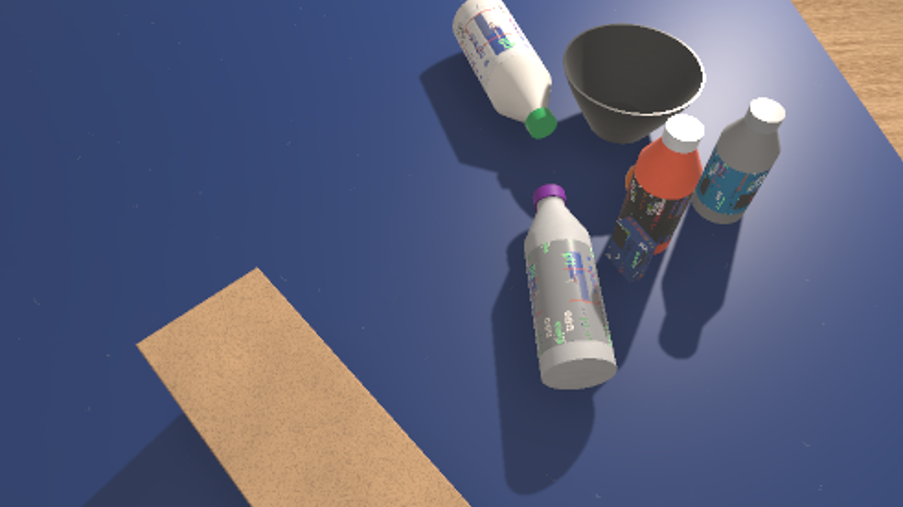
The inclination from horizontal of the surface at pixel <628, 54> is 63°.
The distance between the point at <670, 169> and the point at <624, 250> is 0.09 m.
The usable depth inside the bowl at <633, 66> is 0.07 m.
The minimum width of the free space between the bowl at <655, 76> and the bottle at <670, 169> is 0.05 m.
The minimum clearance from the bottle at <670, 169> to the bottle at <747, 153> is 0.04 m.
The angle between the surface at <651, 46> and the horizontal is 66°.
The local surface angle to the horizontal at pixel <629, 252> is 89°.
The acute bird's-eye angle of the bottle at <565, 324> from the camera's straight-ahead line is 1°.
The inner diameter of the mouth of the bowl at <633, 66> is 0.14 m.
